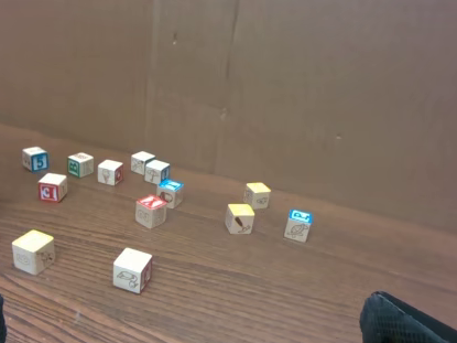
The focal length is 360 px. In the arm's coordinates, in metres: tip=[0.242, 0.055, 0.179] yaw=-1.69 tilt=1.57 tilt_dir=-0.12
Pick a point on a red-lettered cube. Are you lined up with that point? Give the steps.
Red-lettered cube: at (54, 182)
Spot straight below the gripper: below the image
Error right in the image: about -0.174 m
Error up in the image: about 0.374 m
Image right, in the arm's axes = (cos(yaw), sin(yaw)) = (cos(-1.69), sin(-1.69)) = (-0.119, -0.993)
Image up, in the arm's axes = (-sin(yaw), cos(yaw)) = (0.993, -0.119)
Move = error right * image right + error up * image up = -0.174 * (-0.119, -0.993) + 0.374 * (0.993, -0.119) = (0.392, 0.128) m
New position = tip + move = (0.242, 0.055) + (0.392, 0.128) = (0.634, 0.183) m
Length of the move = sqrt(0.392^2 + 0.128^2) = 0.412 m
Lined up (within 0.02 m)? 0.412 >= 0.02, so no
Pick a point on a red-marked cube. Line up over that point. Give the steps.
Red-marked cube: at (152, 207)
Spot straight below the gripper: below the image
Error right in the image: about -0.034 m
Error up in the image: about 0.331 m
Image right, in the arm's axes = (cos(yaw), sin(yaw)) = (cos(-1.69), sin(-1.69)) = (-0.119, -0.993)
Image up, in the arm's axes = (-sin(yaw), cos(yaw)) = (0.993, -0.119)
Move = error right * image right + error up * image up = -0.034 * (-0.119, -0.993) + 0.331 * (0.993, -0.119) = (0.333, -0.006) m
New position = tip + move = (0.242, 0.055) + (0.333, -0.006) = (0.575, 0.049) m
Length of the move = sqrt(0.333^2 + (-0.006)^2) = 0.333 m
Lined up to begin with (within 0.02 m)? 0.333 >= 0.02, so no
